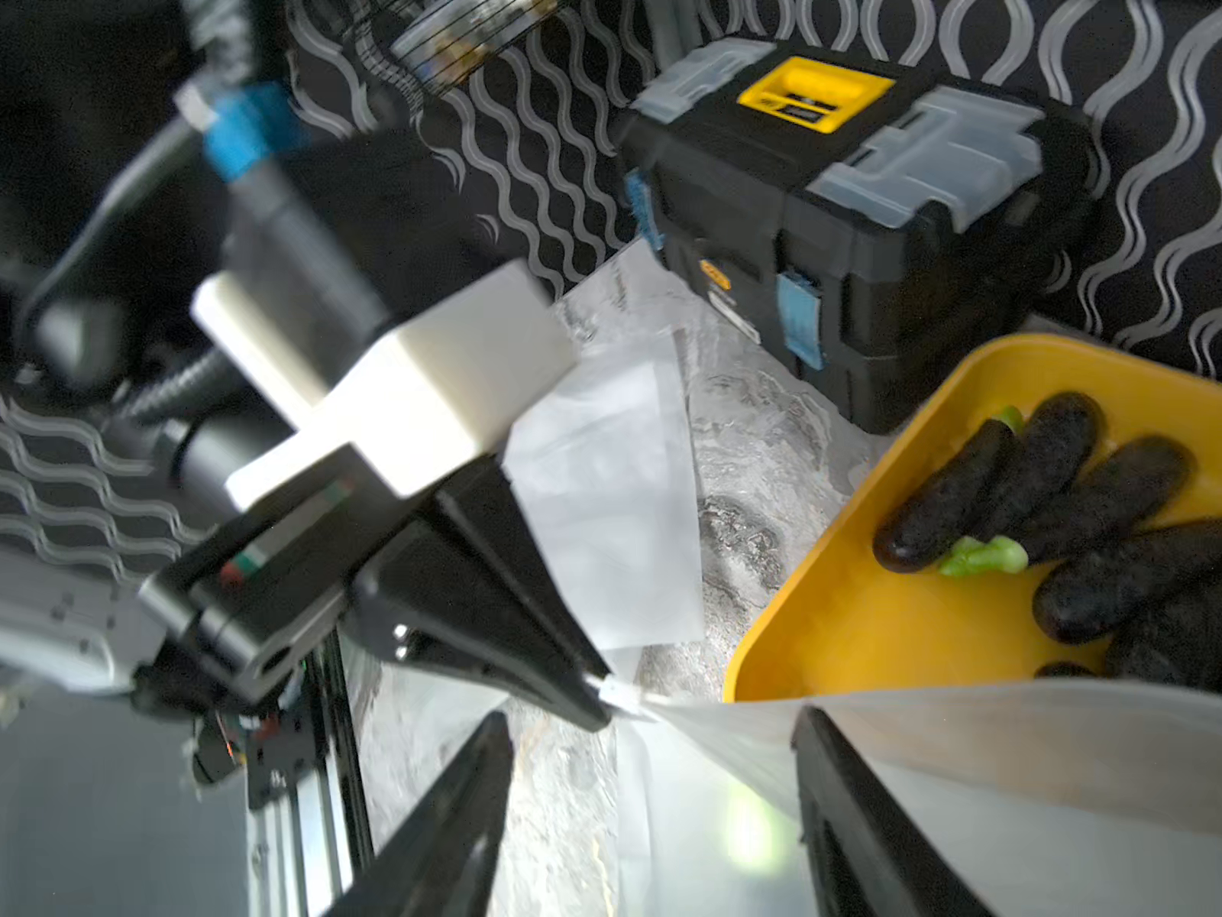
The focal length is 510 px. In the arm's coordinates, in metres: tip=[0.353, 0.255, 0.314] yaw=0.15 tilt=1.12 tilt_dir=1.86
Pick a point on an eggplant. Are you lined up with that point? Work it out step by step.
Eggplant: pixel (1129, 575)
Where the gripper would land if it went straight down: (788, 827)
Gap right in the image ~ 0.219 m
Gap up in the image ~ 0.112 m
Image right, in the arm's axes = (cos(yaw), sin(yaw)) = (cos(0.15), sin(0.15)) = (0.989, 0.149)
Image up, in the arm's axes = (-sin(yaw), cos(yaw)) = (-0.149, 0.989)
Move = gap right * image right + gap up * image up = 0.219 * (0.989, 0.149) + 0.112 * (-0.149, 0.989) = (0.200, 0.143) m
Target = tip + move = (0.353, 0.255) + (0.200, 0.143) = (0.553, 0.398) m
Length of the move = sqrt(0.200**2 + 0.143**2) = 0.246 m
Lined up (within 0.02 m)? 0.246 >= 0.02, so no
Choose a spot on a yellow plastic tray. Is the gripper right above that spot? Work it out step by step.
Yellow plastic tray: pixel (859, 628)
Where the gripper would land if it went straight down: (788, 827)
Gap right in the image ~ 0.067 m
Gap up in the image ~ 0.111 m
Image right, in the arm's axes = (cos(yaw), sin(yaw)) = (cos(0.15), sin(0.15)) = (0.989, 0.149)
Image up, in the arm's axes = (-sin(yaw), cos(yaw)) = (-0.149, 0.989)
Move = gap right * image right + gap up * image up = 0.067 * (0.989, 0.149) + 0.111 * (-0.149, 0.989) = (0.050, 0.120) m
Target = tip + move = (0.353, 0.255) + (0.050, 0.120) = (0.403, 0.375) m
Length of the move = sqrt(0.050**2 + 0.120**2) = 0.130 m
Lined up (within 0.02 m)? 0.130 >= 0.02, so no
